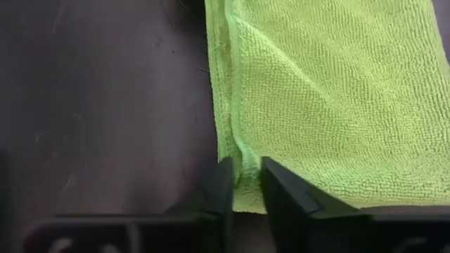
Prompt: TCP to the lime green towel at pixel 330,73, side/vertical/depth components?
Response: 53mm right / 40mm up / 44mm forward

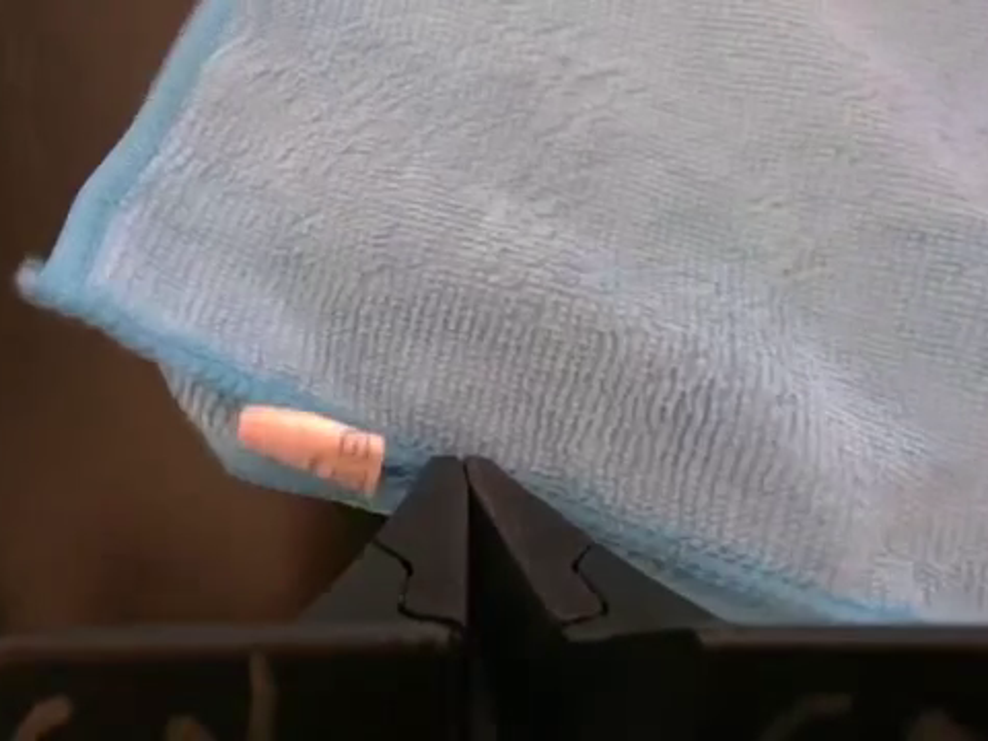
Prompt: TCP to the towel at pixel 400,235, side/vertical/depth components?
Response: 11mm left / 39mm up / 17mm forward

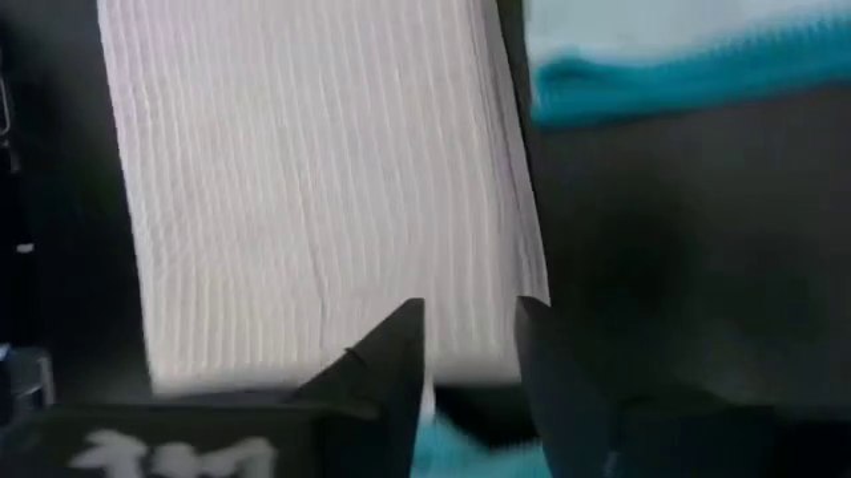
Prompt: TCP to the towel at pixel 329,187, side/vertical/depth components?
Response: 54mm left / 11mm up / 89mm forward

